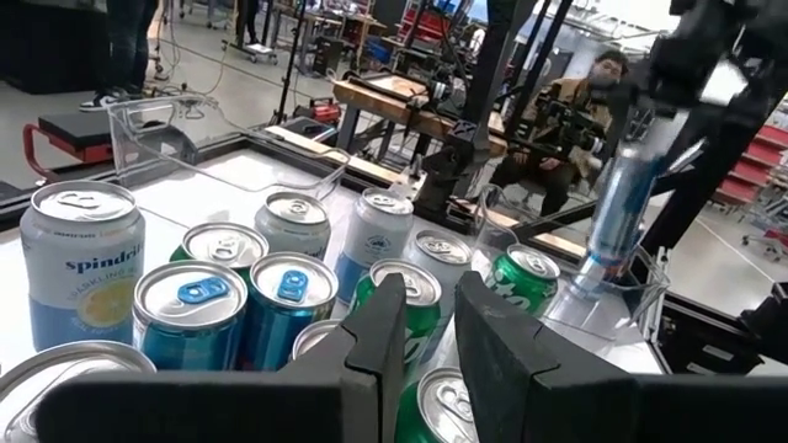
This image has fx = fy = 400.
Question: Could a small leftward step, from the camera's view, help line the gripper up with the silver-topped can located at 291,217?
Answer: yes

Question: Imagine looking back at the camera from the far side of the scene. Would the green Sprite can located at 422,287 be on your left or right compared to the silver-topped can located at 291,217?
Answer: left

Question: Loading items starting from the right side of the image, is the silver-and-blue can located at 190,293 loaded before or after the green Sprite can located at 422,287?
Answer: after

Question: If you spun the picture half a turn, which of the green Sprite can located at 422,287 or the silver-topped can located at 291,217 would sit higher in the frame?
Answer: the green Sprite can

Question: Using the usual image convention with the origin at the top-left corner, which has a greater row index: the silver-topped can located at 291,217 or the green Sprite can located at 422,287?
Answer: the green Sprite can

Question: If someone wrongly assumed the silver-and-blue can located at 190,293 and the silver-topped can located at 291,217 were equally far from the camera, would they overestimate or underestimate how big the silver-topped can located at 291,217 is compared with the silver-and-blue can located at 190,293?
Answer: underestimate

